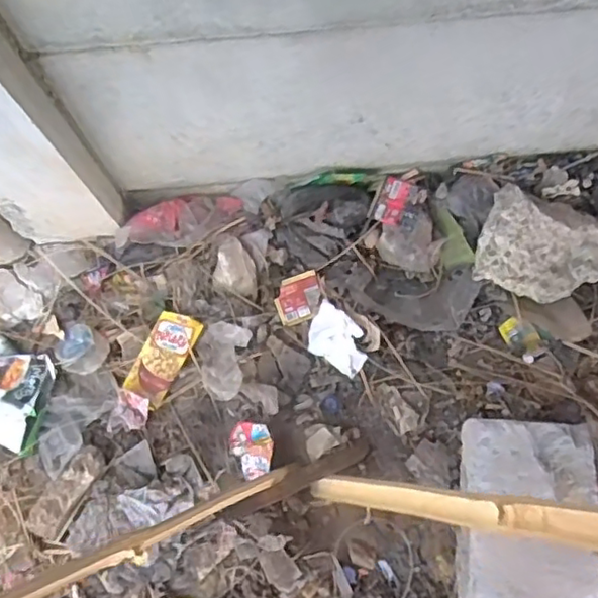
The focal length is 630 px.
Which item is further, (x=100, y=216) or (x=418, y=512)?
(x=100, y=216)

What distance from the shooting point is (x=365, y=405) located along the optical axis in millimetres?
1093

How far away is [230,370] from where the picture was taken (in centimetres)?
106.1

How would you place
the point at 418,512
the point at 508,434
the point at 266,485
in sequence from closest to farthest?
the point at 418,512, the point at 508,434, the point at 266,485

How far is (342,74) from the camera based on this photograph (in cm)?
85.2

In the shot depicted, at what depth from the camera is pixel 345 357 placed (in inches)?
42.94

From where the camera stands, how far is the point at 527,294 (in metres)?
1.068

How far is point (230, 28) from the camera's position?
0.737 meters

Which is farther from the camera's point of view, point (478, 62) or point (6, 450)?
point (6, 450)

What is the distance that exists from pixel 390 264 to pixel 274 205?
0.783ft

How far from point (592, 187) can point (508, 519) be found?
69.6 centimetres

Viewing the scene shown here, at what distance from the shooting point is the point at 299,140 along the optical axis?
1006 mm

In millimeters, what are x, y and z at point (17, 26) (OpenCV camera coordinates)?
(-317, -307, 708)

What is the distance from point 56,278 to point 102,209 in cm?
19.1

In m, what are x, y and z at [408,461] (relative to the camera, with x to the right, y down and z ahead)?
(0.185, 0.273, 1.058)

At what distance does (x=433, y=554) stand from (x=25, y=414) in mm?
710

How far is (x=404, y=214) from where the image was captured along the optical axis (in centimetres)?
112.7

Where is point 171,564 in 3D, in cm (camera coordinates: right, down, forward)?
(-20.9, 43.4, 103.0)

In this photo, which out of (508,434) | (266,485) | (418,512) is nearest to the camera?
(418,512)

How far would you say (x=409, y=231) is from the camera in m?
1.122

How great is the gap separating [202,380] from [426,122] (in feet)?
1.848

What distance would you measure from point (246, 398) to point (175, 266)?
27.1cm
